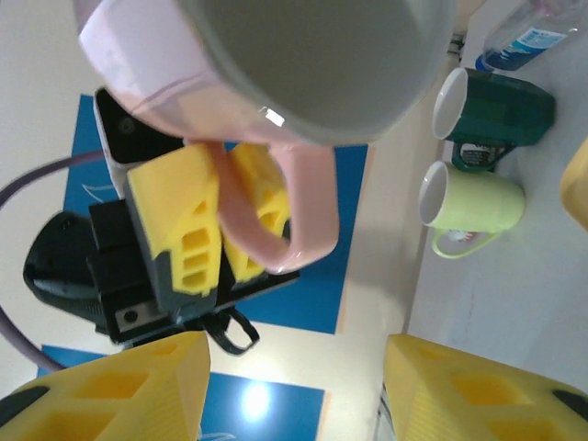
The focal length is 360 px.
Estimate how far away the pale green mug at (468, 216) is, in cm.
44.4
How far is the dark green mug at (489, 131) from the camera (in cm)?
38.9
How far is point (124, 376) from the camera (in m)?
0.071
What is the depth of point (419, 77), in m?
0.080
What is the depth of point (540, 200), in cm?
40.3
